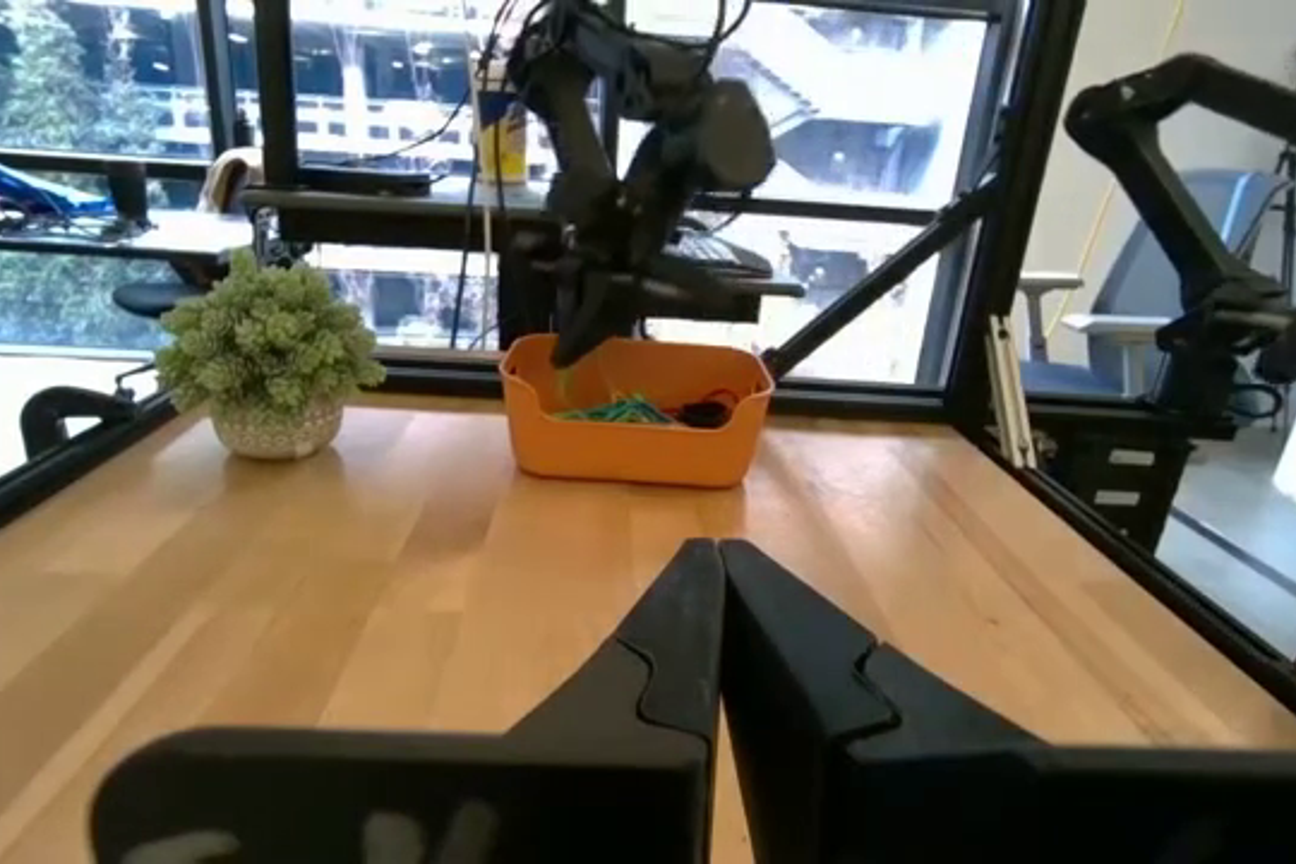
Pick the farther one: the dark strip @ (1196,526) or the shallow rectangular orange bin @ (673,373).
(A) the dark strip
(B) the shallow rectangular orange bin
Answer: A
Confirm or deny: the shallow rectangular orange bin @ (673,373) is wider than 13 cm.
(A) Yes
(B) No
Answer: A
